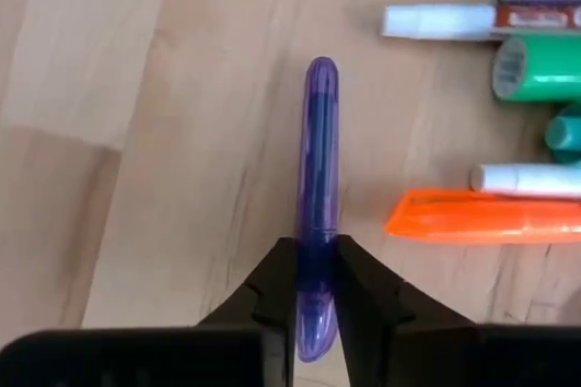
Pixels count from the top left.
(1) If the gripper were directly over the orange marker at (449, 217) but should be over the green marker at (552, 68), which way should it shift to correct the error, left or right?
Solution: right
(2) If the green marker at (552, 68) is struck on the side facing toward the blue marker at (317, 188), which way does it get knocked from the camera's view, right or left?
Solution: right
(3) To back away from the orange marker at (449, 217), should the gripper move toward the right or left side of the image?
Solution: left
